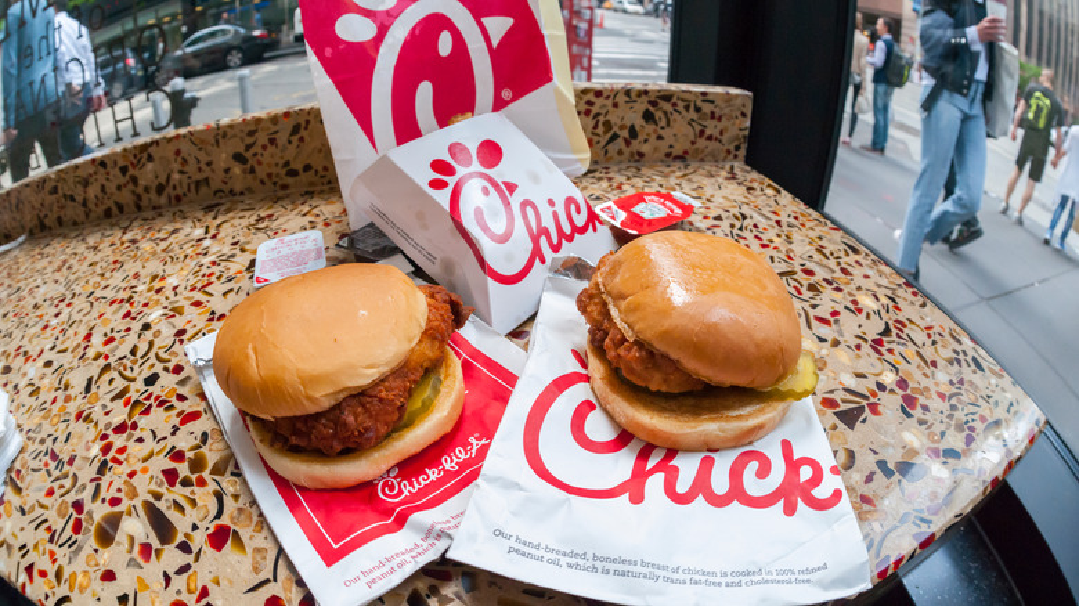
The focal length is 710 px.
Prompt: How far is the bottom bun at pixel (x=375, y=455) from me, looking through this camera?
A) 13 in
B) 6 in
C) 3 in
D) 1 in
Response: A

Prompt: What depth does the camera see the fried chicken fillet at pixel (x=376, y=397) at?
A) 29 in
B) 134 in
C) 13 in
D) 62 in
Response: C

Prompt: Of the two, point (x=475, y=217) and point (x=372, y=410), which is closest to the camera?
A) point (x=372, y=410)
B) point (x=475, y=217)
Response: A

